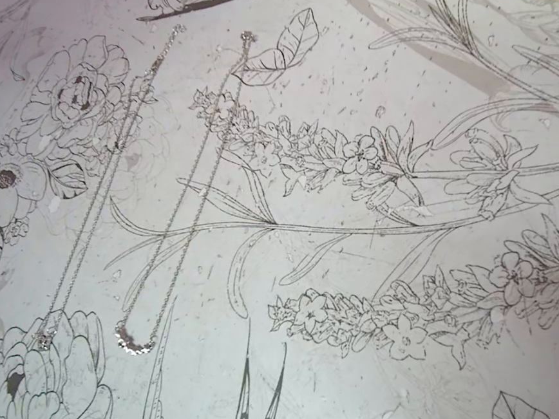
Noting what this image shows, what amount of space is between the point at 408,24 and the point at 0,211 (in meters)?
0.331

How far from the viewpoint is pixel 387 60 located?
250 mm

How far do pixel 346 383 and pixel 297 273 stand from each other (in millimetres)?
60

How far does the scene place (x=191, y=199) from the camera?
0.290 metres

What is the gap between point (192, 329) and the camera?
0.260 m

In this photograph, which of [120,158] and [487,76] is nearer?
[487,76]

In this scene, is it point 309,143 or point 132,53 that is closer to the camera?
point 309,143

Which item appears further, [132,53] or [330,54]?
[132,53]

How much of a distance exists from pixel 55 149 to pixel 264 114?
18.3 cm

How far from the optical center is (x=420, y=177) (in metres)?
0.219

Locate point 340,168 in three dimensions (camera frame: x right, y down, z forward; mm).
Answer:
(36, -22, 244)

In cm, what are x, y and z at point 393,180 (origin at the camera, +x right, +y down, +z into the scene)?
(6.2, -1.5, 22.6)

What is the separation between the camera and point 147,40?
35.9cm

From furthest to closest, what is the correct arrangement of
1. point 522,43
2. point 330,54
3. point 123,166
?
point 123,166, point 330,54, point 522,43

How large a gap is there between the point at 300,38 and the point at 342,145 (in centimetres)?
8.2

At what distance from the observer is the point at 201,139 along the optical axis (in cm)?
30.1

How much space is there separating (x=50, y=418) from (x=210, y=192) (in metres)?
0.161

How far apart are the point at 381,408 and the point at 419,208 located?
0.092m

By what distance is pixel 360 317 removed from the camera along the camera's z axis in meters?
0.214

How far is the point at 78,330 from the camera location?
0.991ft

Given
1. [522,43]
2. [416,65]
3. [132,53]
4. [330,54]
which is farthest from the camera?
[132,53]

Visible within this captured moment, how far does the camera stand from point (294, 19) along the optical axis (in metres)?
0.294

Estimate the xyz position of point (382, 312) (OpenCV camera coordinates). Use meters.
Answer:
(0.052, 0.047, 0.209)
